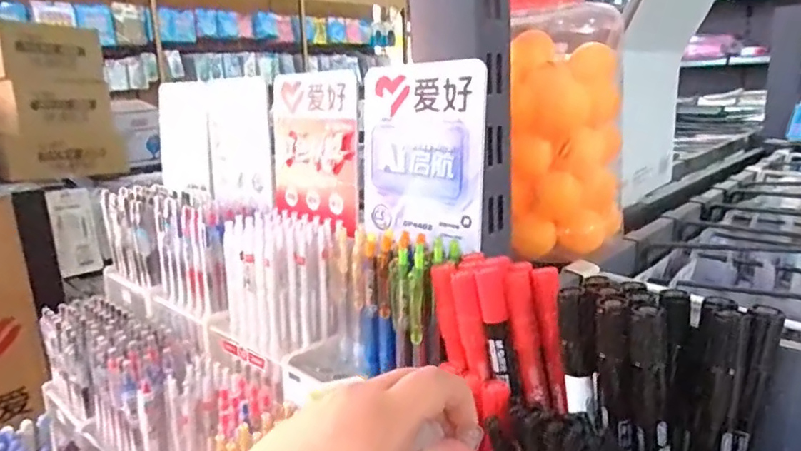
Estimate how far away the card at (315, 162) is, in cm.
48.3
